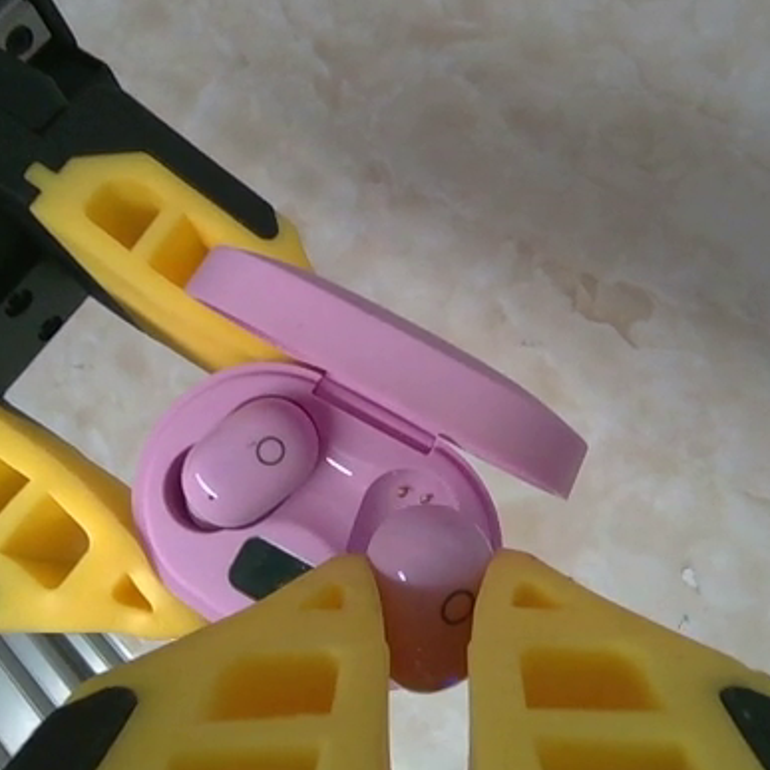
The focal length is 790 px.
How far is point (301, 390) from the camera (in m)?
0.124
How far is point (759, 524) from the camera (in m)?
0.339
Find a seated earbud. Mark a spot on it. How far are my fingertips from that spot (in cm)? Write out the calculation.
Where the fingertips would meet: pixel (431, 602), depth: about 9.3 cm
Seated earbud: pixel (251, 462), depth: about 11.3 cm
Forward = object depth - fingertip depth = 11.3 - 9.3 = 2.0 cm
Right of the fingertips: about -2.6 cm
Down from the fingertips: about -1.3 cm
Distance = sqrt(forward^2 + right^2 + down^2) = sqrt(2.0^2 + (-2.6)^2 + (-1.3)^2) = 3.5 cm
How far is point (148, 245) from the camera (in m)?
0.127
